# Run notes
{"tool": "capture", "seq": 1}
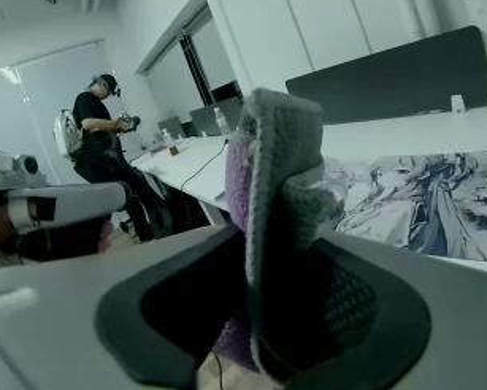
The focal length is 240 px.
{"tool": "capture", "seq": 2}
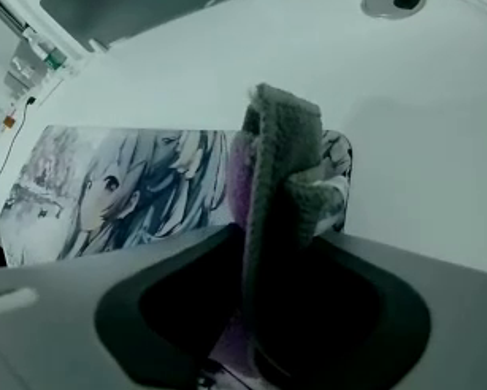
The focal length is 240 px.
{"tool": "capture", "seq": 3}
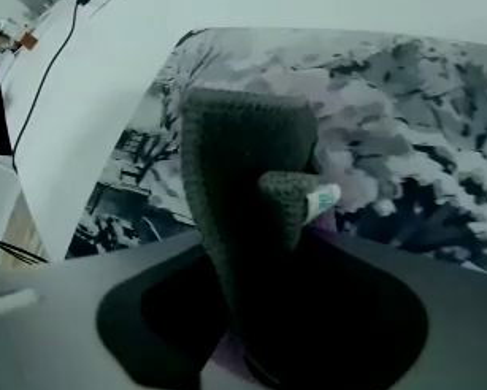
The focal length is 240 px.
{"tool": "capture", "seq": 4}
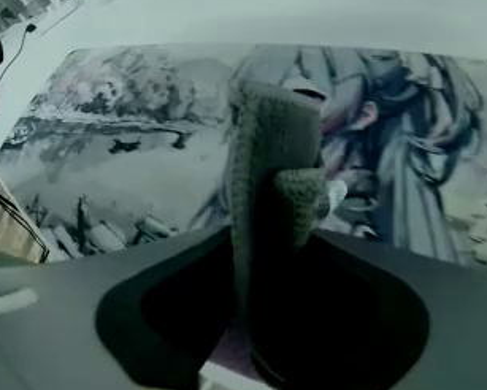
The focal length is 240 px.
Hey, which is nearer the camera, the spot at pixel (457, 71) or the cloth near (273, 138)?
The cloth near (273, 138)
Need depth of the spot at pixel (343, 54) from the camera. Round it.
0.2 m
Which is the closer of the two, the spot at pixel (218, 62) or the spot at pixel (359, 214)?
The spot at pixel (359, 214)
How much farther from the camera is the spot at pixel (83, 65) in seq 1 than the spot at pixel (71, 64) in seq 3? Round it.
2.2 m
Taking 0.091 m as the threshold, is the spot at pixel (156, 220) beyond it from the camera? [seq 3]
Yes
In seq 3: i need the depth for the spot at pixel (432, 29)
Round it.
0.1 m
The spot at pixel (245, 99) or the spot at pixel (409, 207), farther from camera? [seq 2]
The spot at pixel (245, 99)
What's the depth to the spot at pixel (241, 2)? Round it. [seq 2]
0.3 m
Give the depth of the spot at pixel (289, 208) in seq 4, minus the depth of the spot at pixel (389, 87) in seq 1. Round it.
-0.6 m
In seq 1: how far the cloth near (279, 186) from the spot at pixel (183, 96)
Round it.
2.7 m
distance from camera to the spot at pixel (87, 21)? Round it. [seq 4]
0.5 m
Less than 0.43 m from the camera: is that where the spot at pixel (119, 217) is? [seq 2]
Yes
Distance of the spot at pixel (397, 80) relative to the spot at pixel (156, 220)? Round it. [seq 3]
0.2 m
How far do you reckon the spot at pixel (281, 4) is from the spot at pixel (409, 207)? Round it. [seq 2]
0.3 m
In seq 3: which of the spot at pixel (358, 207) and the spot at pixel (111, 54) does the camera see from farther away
The spot at pixel (111, 54)
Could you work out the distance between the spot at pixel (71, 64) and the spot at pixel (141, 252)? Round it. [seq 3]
0.5 m
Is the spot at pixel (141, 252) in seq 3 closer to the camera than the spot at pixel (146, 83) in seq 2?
Yes
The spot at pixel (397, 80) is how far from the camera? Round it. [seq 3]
0.1 m
